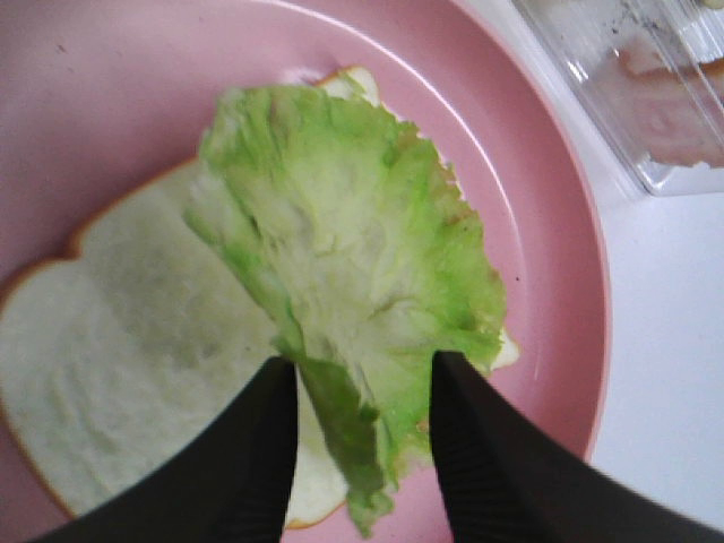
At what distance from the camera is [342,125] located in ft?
0.516

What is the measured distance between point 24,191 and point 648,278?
0.242 m

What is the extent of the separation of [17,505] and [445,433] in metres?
0.103

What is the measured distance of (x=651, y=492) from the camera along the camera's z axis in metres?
0.238

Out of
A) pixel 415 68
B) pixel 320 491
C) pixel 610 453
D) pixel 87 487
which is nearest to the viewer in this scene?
pixel 87 487

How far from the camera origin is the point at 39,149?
14.5 cm

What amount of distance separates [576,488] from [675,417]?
0.713 feet

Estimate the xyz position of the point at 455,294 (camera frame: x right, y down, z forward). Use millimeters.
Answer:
(29, 15, 171)

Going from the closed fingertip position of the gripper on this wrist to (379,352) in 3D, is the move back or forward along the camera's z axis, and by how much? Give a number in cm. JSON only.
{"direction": "forward", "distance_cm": 3.7}

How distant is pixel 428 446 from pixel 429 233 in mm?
62

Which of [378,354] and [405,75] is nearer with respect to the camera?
[378,354]

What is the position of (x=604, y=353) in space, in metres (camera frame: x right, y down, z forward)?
(0.083, 0.036, 0.191)

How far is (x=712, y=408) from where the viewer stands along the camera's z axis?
10.28 inches

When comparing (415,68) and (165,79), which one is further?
(415,68)

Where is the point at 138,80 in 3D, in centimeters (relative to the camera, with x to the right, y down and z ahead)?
(-6.2, -4.7, 15.8)

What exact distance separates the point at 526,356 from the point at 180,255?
0.129m

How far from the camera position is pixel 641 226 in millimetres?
253

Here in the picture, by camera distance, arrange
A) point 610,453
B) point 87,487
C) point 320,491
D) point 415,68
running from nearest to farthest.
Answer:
point 87,487, point 320,491, point 415,68, point 610,453

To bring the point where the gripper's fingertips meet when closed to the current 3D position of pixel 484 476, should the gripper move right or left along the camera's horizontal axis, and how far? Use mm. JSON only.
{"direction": "right", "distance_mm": 18}

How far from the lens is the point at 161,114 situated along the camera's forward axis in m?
0.161

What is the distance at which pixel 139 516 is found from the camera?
2.55 inches

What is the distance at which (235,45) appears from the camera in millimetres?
170

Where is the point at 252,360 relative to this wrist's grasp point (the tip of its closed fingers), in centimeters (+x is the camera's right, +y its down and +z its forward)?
(-2.7, -0.3, 2.3)

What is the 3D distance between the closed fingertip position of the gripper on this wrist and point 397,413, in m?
0.044

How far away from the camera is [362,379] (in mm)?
149

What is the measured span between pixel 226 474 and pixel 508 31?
0.688ft

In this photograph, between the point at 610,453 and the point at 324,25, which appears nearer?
the point at 324,25
